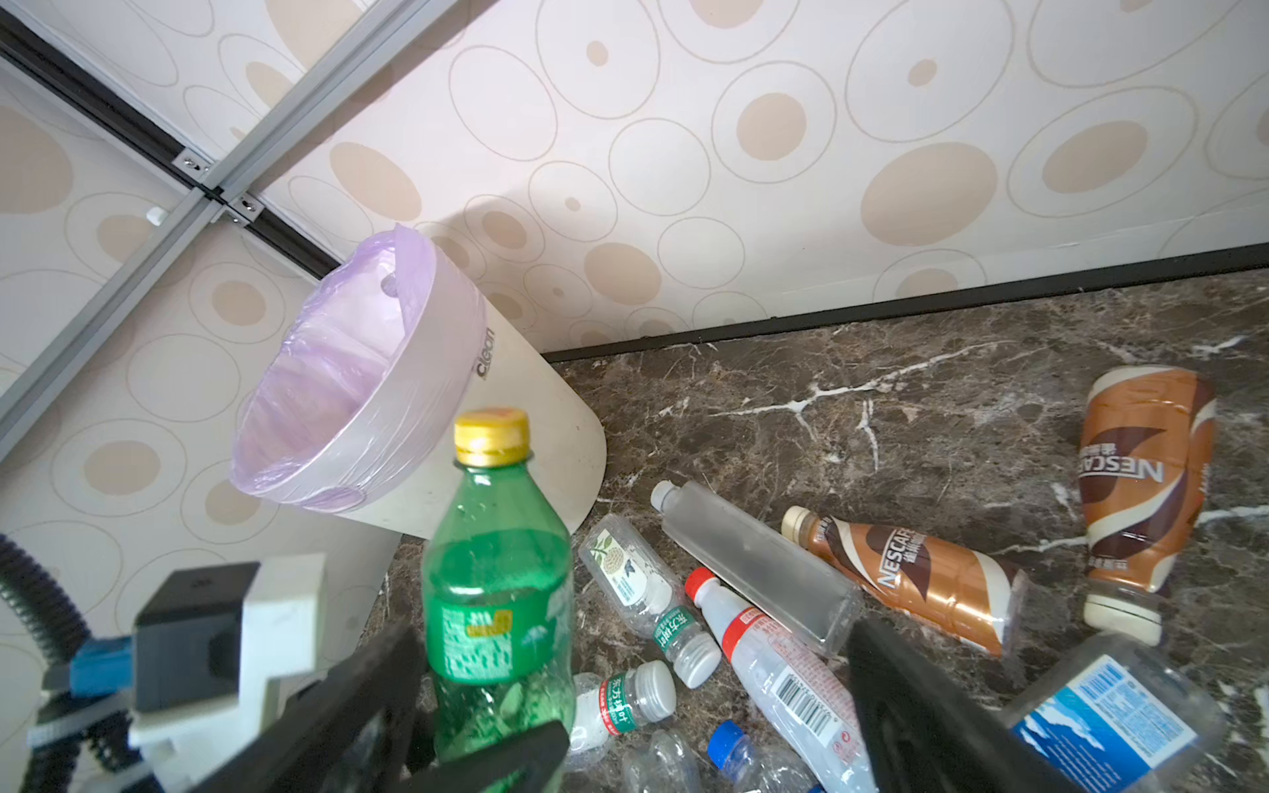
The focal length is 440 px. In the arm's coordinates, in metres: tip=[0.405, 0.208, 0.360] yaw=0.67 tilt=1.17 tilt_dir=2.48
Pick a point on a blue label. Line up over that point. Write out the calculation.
Blue label: pixel (1104, 731)
Where the gripper would land: (859, 714)
Gap right in the picture ~ 0.128 m
Gap up in the picture ~ -0.014 m
Picture right, in the arm's axes = (cos(yaw), sin(yaw)) = (cos(0.67), sin(0.67)) = (0.784, 0.621)
Picture up, in the arm's axes = (-sin(yaw), cos(yaw)) = (-0.621, 0.784)
Move = gap right * picture right + gap up * picture up = 0.128 * (0.784, 0.621) + (-0.014) * (-0.621, 0.784) = (0.109, 0.069) m
Target = tip + move = (0.405, 0.208) + (0.109, 0.069) = (0.514, 0.277) m
Distance to move = sqrt(0.109**2 + 0.069**2) = 0.129 m
Already lined up (within 0.02 m)? 0.129 >= 0.02, so no
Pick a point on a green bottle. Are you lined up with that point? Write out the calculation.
Green bottle: pixel (496, 576)
Where the gripper would land: (859, 714)
Gap right in the picture ~ -0.077 m
Gap up in the picture ~ 0.033 m
Picture right, in the arm's axes = (cos(yaw), sin(yaw)) = (cos(0.67), sin(0.67)) = (0.784, 0.621)
Picture up, in the arm's axes = (-sin(yaw), cos(yaw)) = (-0.621, 0.784)
Move = gap right * picture right + gap up * picture up = -0.077 * (0.784, 0.621) + 0.033 * (-0.621, 0.784) = (-0.081, -0.022) m
Target = tip + move = (0.405, 0.208) + (-0.081, -0.022) = (0.324, 0.186) m
Distance to move = sqrt((-0.081)**2 + (-0.022)**2) = 0.084 m
Lined up (within 0.02 m)? 0.084 >= 0.02, so no
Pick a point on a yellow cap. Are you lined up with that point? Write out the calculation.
Yellow cap: pixel (491, 433)
Where the gripper would land: (859, 714)
Gap right in the picture ~ -0.067 m
Gap up in the picture ~ 0.076 m
Picture right, in the arm's axes = (cos(yaw), sin(yaw)) = (cos(0.67), sin(0.67)) = (0.784, 0.621)
Picture up, in the arm's axes = (-sin(yaw), cos(yaw)) = (-0.621, 0.784)
Move = gap right * picture right + gap up * picture up = -0.067 * (0.784, 0.621) + 0.076 * (-0.621, 0.784) = (-0.100, 0.018) m
Target = tip + move = (0.405, 0.208) + (-0.100, 0.018) = (0.305, 0.226) m
Distance to move = sqrt((-0.100)**2 + 0.018**2) = 0.102 m
Lined up (within 0.02 m)? 0.102 >= 0.02, so no
